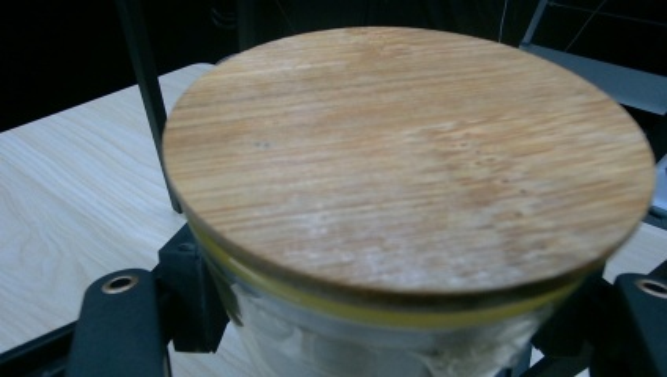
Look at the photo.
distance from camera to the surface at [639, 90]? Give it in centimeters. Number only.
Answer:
147.9
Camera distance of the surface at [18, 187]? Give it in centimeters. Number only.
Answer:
31.7
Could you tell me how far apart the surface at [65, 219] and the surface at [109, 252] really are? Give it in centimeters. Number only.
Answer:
6.1
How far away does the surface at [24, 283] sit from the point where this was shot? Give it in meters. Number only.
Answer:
0.247
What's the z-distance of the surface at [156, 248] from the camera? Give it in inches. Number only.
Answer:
10.9
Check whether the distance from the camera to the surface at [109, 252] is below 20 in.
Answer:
yes
